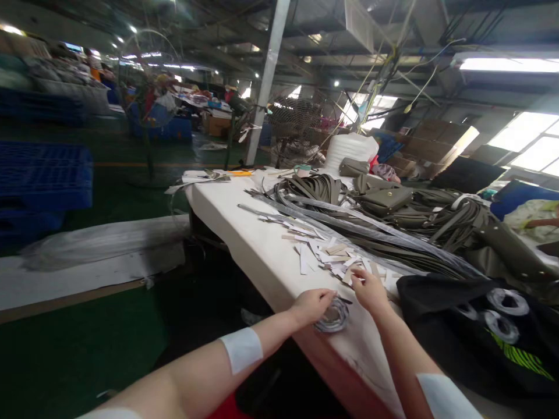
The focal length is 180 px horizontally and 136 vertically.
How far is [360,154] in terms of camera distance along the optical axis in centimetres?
132.4

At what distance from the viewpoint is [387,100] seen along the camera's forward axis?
19.975 ft

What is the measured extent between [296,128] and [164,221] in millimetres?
1335

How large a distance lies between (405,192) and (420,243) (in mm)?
423

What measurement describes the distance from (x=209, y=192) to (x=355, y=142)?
1084mm

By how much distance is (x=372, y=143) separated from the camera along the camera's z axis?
4.079 ft

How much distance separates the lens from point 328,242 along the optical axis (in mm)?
640

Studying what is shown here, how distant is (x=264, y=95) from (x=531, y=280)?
154.2 cm

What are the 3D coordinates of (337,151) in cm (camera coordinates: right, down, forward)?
(45.6, -58.8, 135.1)

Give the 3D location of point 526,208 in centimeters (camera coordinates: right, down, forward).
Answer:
(192.3, -1.1, 116.3)

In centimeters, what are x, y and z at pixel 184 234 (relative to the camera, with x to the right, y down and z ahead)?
(-64.6, 23.8, 138.4)

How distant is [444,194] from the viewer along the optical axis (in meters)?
0.956

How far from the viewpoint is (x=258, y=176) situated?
105.8 cm

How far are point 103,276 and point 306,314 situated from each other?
133.9 cm

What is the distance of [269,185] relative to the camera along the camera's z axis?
3.324 ft

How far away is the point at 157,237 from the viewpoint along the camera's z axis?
1.359 metres

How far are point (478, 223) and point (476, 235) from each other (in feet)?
0.386

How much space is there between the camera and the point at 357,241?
26.73 inches
